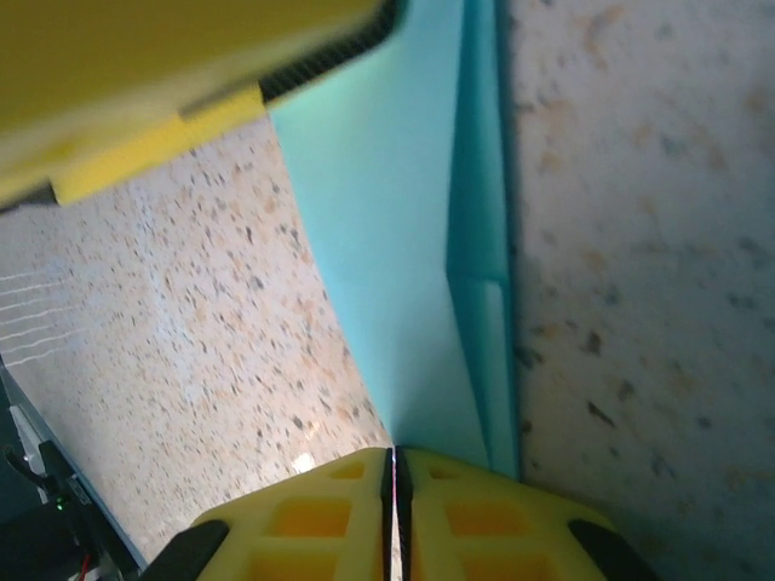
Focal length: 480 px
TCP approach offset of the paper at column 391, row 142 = 0.008 m
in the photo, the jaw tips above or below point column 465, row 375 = below
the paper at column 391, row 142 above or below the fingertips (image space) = above
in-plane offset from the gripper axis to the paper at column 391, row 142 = left by 0.001 m, then up by 0.061 m
